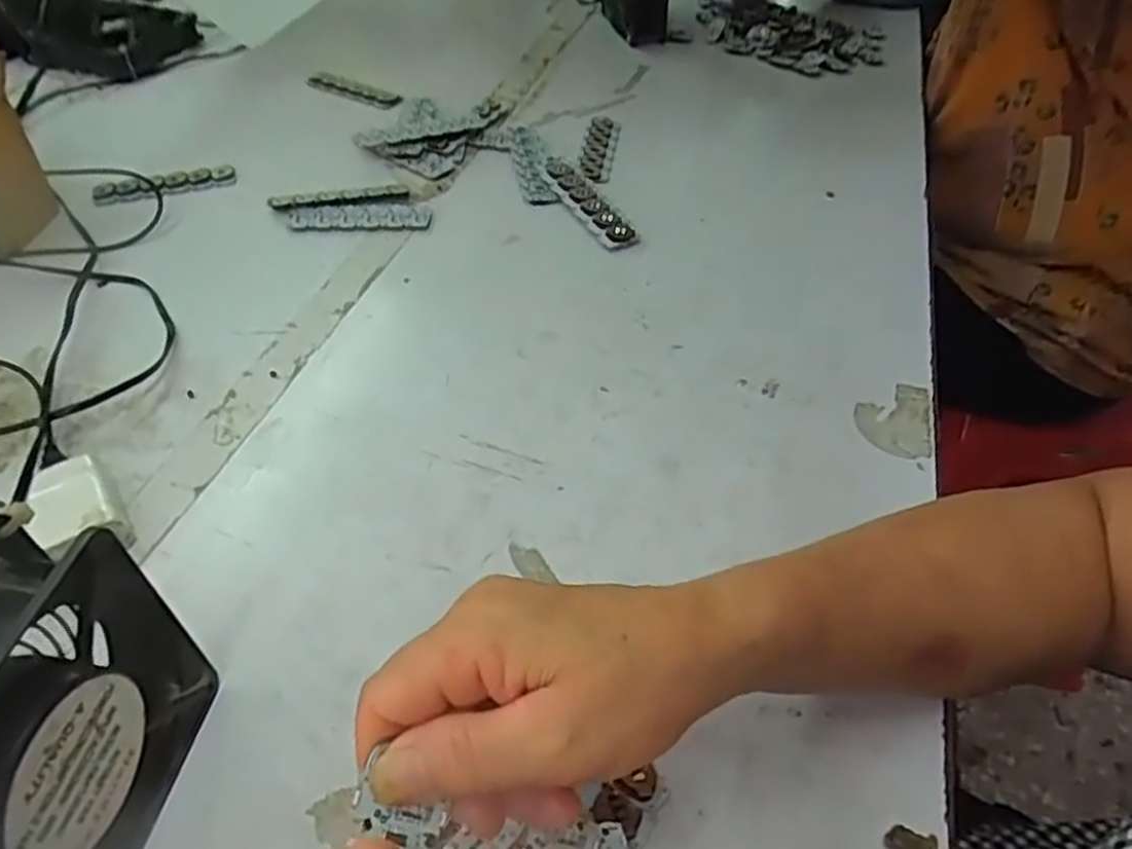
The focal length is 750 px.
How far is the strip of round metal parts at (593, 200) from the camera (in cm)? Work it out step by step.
Opposite edges: (546, 160), (629, 247)
True size: about 9.4 cm
Apparent size = sqrt((629 - 546)^2 + (247 - 160)^2) = 120 px
Distance from the camera = focal length * true size / apparent size = 750 * 9.4 / 120 = 58.8 cm
